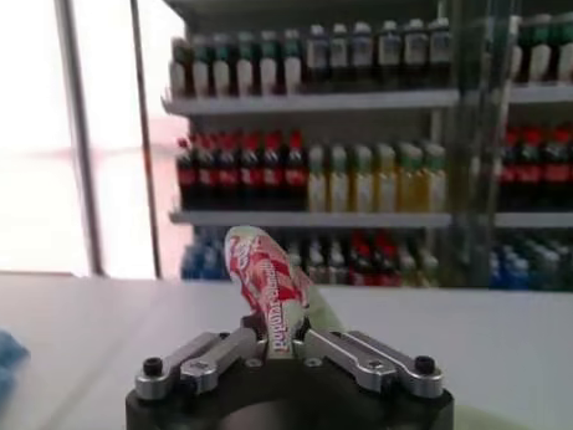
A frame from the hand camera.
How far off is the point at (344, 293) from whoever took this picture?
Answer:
about 0.59 m
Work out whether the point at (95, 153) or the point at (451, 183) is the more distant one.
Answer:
the point at (95, 153)
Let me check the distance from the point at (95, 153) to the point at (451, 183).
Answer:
about 1.61 m
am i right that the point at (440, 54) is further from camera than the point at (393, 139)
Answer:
nope
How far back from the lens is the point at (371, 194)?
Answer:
about 1.29 m
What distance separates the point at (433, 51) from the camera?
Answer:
about 1.23 m
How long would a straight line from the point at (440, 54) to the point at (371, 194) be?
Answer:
about 0.44 m
